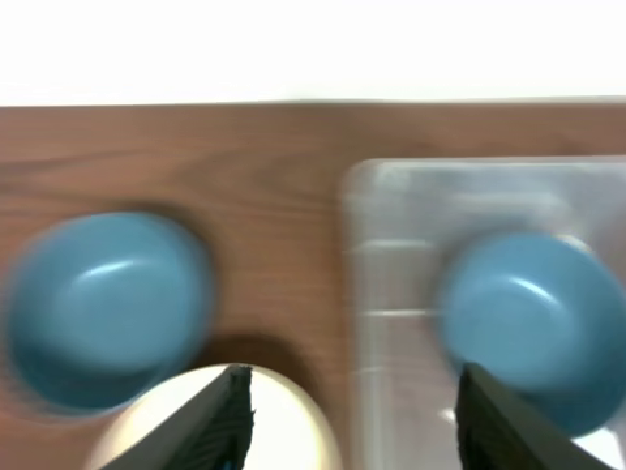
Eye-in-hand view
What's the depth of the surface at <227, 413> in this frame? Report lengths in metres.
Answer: 0.080 m
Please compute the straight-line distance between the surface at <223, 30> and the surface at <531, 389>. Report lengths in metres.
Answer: 0.433 m
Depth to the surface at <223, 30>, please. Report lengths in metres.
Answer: 0.408 m
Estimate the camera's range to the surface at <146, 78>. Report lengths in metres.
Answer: 0.473 m
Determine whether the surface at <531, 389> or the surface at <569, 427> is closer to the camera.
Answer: the surface at <569, 427>
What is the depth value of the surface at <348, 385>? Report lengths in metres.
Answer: 0.387 m
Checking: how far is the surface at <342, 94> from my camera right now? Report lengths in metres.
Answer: 0.505 m
